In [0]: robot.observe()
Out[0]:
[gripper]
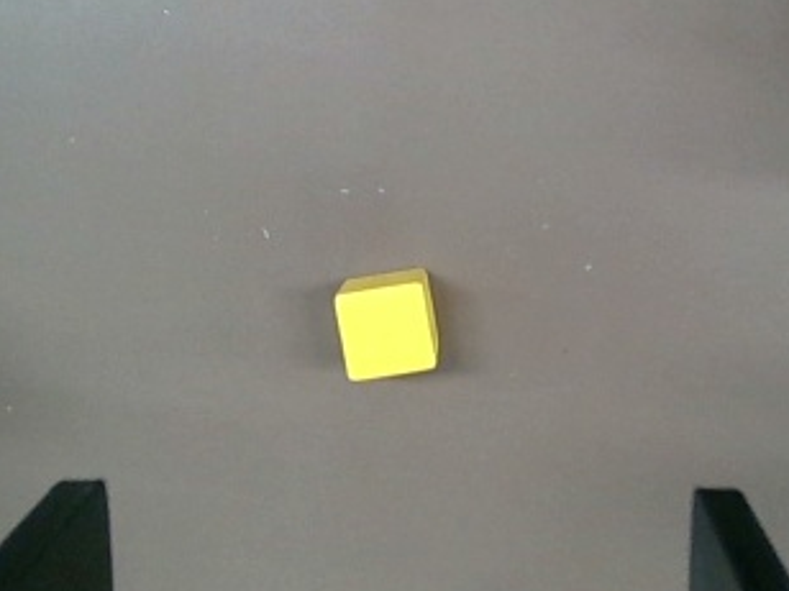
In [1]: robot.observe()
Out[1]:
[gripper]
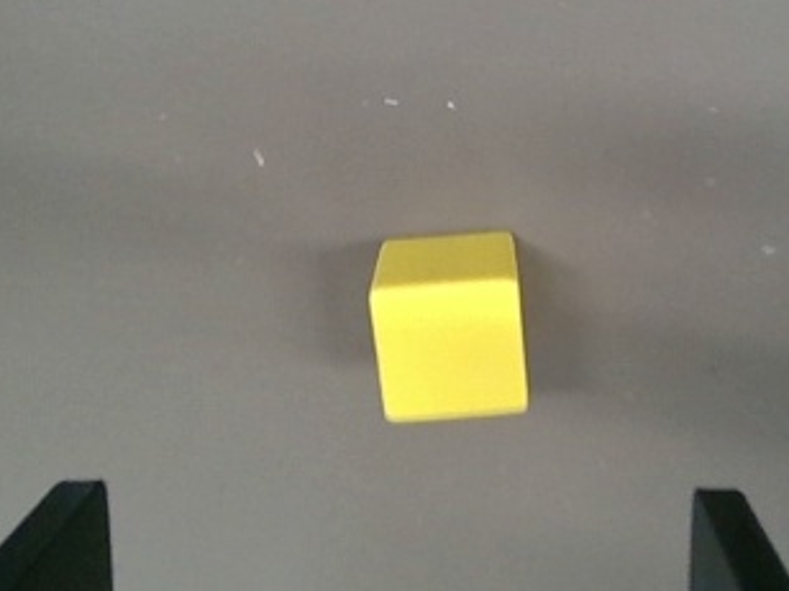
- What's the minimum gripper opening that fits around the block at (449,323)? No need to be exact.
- Approximately 0.05 m.
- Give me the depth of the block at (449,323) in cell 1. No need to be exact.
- About 0.33 m from the camera.
